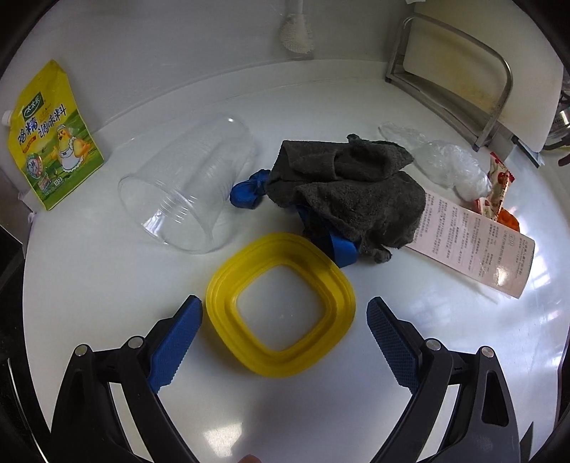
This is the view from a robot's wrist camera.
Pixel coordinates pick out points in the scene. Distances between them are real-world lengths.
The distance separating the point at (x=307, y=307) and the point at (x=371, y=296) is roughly 4cm.
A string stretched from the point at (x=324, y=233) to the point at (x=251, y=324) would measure 7cm.
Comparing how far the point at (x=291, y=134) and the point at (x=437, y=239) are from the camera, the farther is the point at (x=291, y=134).
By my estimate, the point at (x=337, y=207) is 11cm from the camera.
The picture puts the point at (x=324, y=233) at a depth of 12cm.
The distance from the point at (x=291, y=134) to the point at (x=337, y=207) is 13cm.
